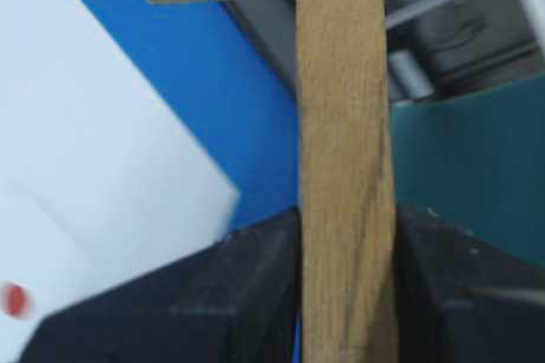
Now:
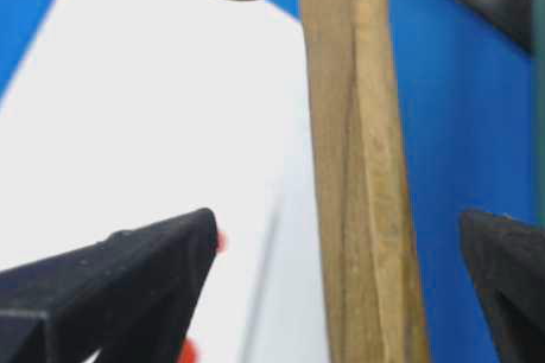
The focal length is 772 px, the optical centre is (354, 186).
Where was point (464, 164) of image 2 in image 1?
hidden
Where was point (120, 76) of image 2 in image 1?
out of view
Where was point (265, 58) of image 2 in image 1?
[124, 133]
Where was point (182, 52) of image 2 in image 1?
[44, 101]
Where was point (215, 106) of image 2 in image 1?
[62, 165]
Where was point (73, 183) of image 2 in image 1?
out of view
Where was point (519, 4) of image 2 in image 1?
hidden
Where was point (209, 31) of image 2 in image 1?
[77, 88]
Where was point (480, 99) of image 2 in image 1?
hidden
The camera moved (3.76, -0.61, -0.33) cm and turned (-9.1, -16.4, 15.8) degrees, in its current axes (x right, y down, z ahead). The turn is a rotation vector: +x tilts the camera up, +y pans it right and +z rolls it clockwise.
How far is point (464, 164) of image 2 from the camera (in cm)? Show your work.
Same point in image 1: hidden, so can't triangulate
Depth by eye: about 55.8 cm
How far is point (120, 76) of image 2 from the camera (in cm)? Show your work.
Same point in image 1: out of view, so can't triangulate
Depth by eye: about 40.8 cm
